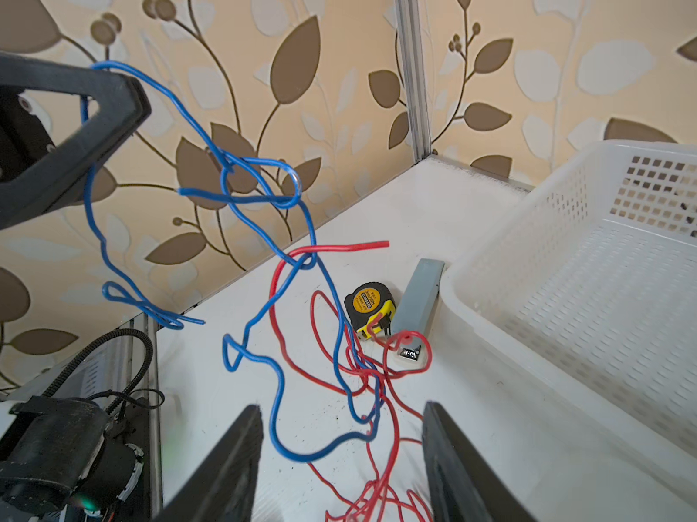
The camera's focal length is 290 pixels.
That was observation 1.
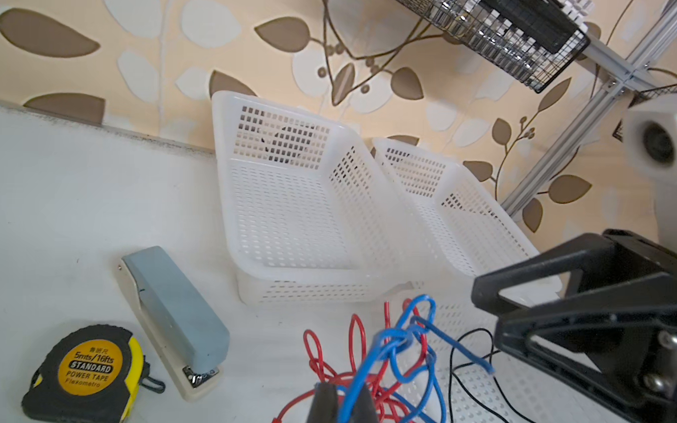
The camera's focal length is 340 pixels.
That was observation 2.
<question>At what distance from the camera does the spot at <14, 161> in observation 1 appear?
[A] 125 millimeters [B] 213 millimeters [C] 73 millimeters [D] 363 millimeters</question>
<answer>A</answer>
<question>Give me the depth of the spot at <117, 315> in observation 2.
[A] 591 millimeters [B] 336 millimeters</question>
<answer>B</answer>
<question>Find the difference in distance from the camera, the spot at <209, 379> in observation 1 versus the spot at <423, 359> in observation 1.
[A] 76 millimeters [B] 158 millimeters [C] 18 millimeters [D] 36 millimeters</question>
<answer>A</answer>
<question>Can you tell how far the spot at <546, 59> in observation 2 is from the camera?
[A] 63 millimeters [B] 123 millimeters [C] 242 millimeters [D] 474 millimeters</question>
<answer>D</answer>
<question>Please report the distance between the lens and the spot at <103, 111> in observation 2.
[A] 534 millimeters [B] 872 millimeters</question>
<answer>A</answer>
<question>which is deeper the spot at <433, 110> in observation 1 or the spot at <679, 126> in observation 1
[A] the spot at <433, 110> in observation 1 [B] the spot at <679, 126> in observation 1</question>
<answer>A</answer>
